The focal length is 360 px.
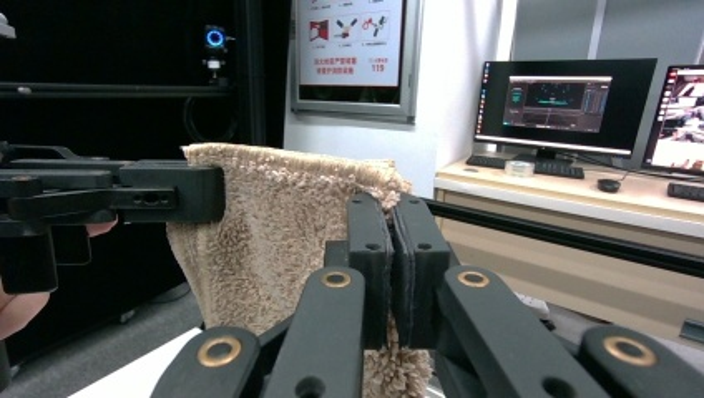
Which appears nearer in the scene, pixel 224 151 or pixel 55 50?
pixel 224 151

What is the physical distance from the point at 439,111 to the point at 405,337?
4.294 feet

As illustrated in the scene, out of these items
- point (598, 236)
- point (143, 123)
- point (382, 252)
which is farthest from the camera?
point (143, 123)

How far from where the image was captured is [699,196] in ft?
3.640

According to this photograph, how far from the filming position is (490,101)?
159.1cm

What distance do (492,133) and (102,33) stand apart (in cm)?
151.2

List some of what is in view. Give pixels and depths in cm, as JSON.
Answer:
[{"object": "screens", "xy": [563, 100], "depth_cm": 143.7}]

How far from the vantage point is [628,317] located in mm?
1156

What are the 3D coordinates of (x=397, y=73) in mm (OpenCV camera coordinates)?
(173, -467, 1346)

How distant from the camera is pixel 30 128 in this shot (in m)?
1.034

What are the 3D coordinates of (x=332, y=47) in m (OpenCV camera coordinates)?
(-0.075, -0.620, 1.472)

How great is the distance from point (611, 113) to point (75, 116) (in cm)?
186.3

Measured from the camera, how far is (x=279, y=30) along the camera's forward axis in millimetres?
1345

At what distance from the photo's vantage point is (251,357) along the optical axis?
5.3 cm

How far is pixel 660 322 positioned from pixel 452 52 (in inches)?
43.39

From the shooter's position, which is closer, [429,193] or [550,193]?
[550,193]

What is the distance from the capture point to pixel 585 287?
1.212 meters

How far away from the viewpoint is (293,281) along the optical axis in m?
0.155
